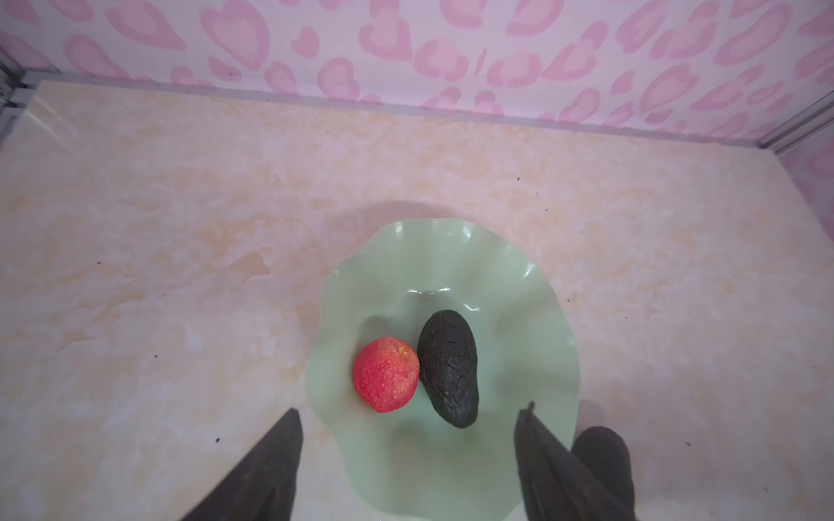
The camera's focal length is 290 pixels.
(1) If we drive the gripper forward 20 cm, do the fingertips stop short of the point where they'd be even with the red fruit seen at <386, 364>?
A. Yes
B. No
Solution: B.
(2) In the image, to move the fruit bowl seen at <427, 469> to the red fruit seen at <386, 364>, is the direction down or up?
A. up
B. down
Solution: A.
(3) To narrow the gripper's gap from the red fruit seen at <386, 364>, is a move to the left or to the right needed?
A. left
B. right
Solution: A.
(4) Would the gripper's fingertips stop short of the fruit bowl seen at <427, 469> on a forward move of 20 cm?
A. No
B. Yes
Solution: A.
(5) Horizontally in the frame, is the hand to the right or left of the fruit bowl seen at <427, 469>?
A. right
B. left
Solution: B.
